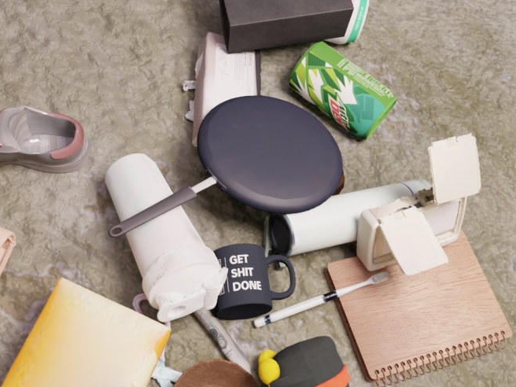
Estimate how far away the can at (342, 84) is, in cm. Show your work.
Edge pixels: (299, 59), (382, 120)
True span parallel to the image plane ~ 15.2 cm
Apparent span = sqrt((382 - 299)**2 + (120 - 59)**2) = 103 px
Focal length ~ 720 px
Distance from the camera = focal length * true span / apparent span = 720 * 15.2 / 103 = 106.3 cm
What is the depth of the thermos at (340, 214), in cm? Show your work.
Edge pixels: (269, 228), (429, 188)
True span parallel to the image plane ~ 22.1 cm
Apparent span = sqrt((429 - 269)**2 + (228 - 188)**2) = 165 px
Distance from the camera = focal length * true span / apparent span = 720 * 22.1 / 165 = 96.4 cm
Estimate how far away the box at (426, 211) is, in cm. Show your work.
Edge pixels: (357, 256), (476, 139)
True span parallel to the image plane ~ 20.4 cm
Apparent span = sqrt((476 - 357)**2 + (256 - 139)**2) = 167 px
Distance from the camera = focal length * true span / apparent span = 720 * 20.4 / 167 = 88.0 cm
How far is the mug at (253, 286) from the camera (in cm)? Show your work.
Edge pixels: (223, 285), (296, 284)
True span parallel to the image plane ~ 9.1 cm
Apparent span = sqrt((296 - 223)**2 + (285 - 284)**2) = 73 px
Distance from the camera = focal length * true span / apparent span = 720 * 9.1 / 73 = 89.8 cm
